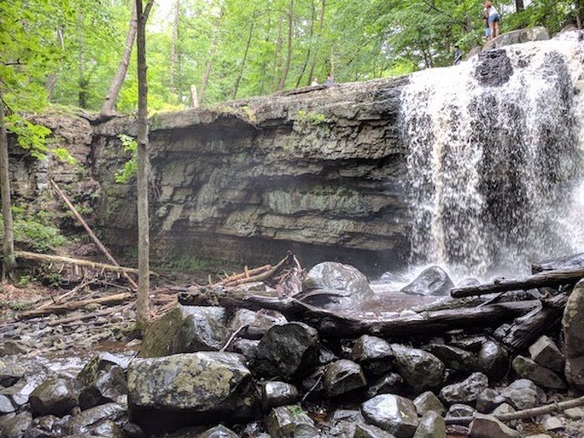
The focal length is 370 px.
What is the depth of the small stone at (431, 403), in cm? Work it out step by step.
Edge pixels: (413, 403), (442, 404)
Real size ≈ 27.3 cm
Apparent size = √((442 - 413)² + (404 - 403)²) = 29 px
Distance from the camera = focal length · real size / apparent size = 370 · 27.3 / 29 = 348.3 cm
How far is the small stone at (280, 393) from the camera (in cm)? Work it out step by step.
Edge pixels: (262, 395), (298, 395)
Real size ≈ 36.9 cm
Apparent size = 298 - 262 = 36 px
Distance from the camera = focal length · real size / apparent size = 370 · 36.9 / 36 = 379.2 cm
